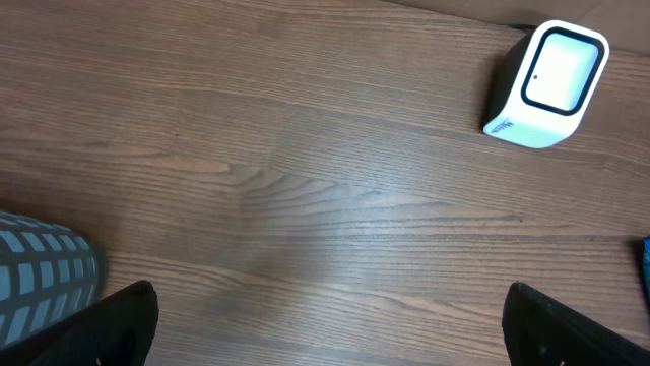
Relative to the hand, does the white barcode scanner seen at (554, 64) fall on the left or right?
right
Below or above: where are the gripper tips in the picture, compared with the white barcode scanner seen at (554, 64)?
The gripper tips appear below the white barcode scanner seen at (554, 64) in the picture.
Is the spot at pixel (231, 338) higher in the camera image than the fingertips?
No.
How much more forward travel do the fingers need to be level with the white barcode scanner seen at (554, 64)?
Around 12.3 inches forward.
